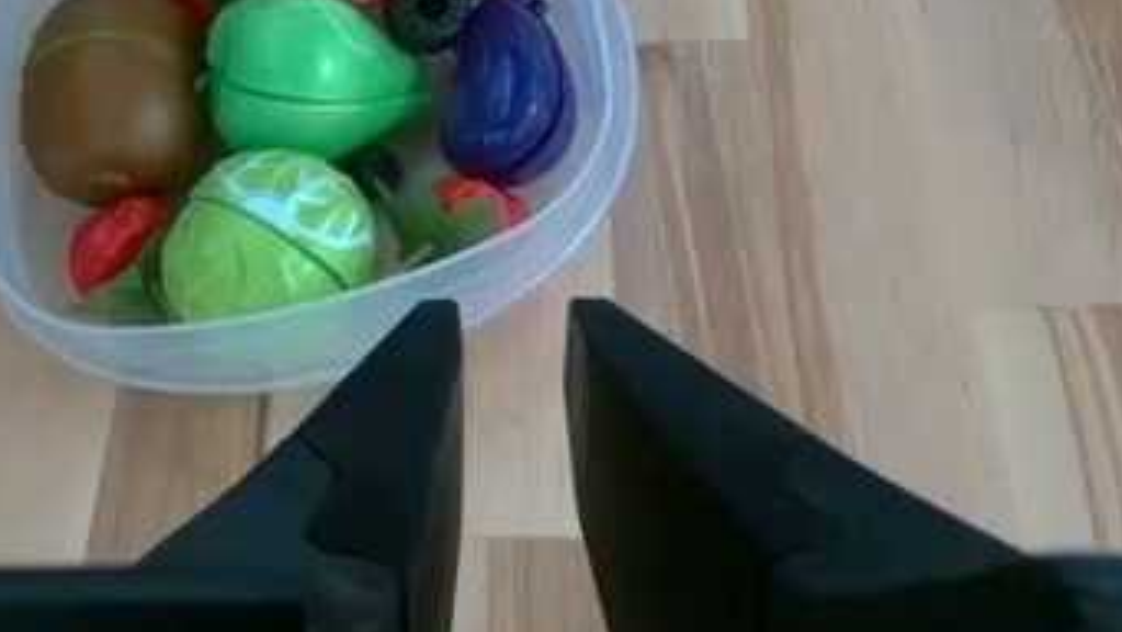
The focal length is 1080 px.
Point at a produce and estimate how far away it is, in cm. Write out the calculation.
Pixel: (307, 74)
Edge pixels: (204, 60), (427, 83)
Size in the image = √((427 - 204)² + (83 - 60)²) = 224 px
Real size ≈ 6.0 cm
Depth = focal length · real size / size in the image = 1080 · 6.0 / 224 = 28.9 cm
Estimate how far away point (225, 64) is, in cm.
28.3
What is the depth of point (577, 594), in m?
0.244
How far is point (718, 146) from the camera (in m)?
0.300
